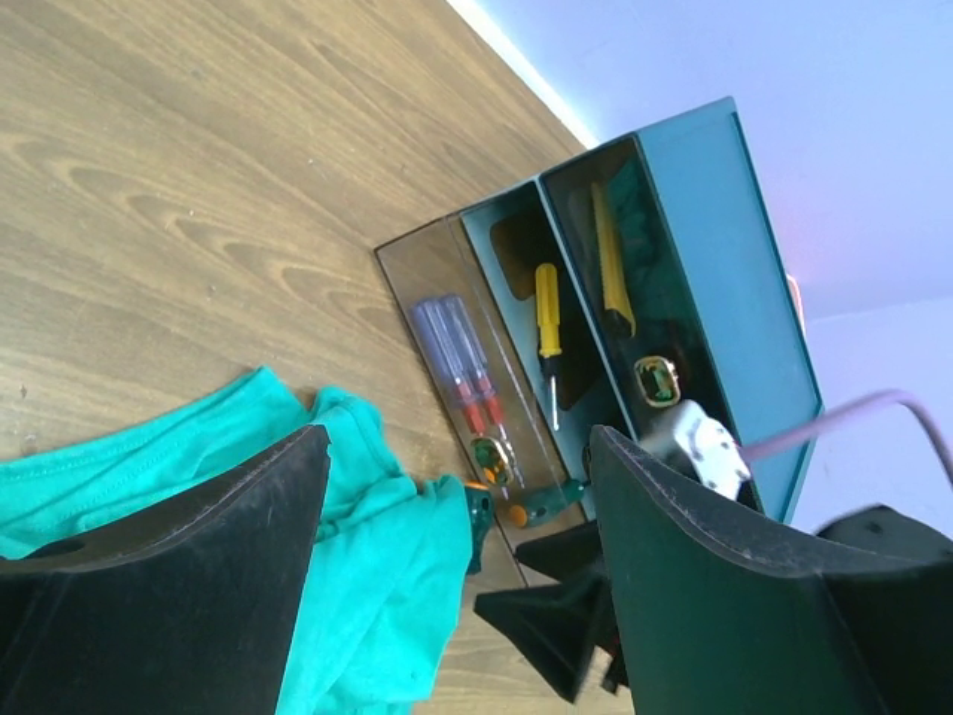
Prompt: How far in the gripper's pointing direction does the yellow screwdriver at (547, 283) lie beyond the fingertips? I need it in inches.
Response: approximately 12.1 in

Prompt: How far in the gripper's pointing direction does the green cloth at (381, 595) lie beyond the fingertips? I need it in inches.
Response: approximately 0.7 in

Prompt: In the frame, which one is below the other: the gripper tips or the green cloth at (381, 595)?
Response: the green cloth at (381, 595)

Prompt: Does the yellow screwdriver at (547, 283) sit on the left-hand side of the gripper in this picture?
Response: no

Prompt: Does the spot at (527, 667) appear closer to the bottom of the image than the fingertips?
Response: yes

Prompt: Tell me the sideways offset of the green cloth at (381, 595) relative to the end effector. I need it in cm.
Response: left 4.4 cm

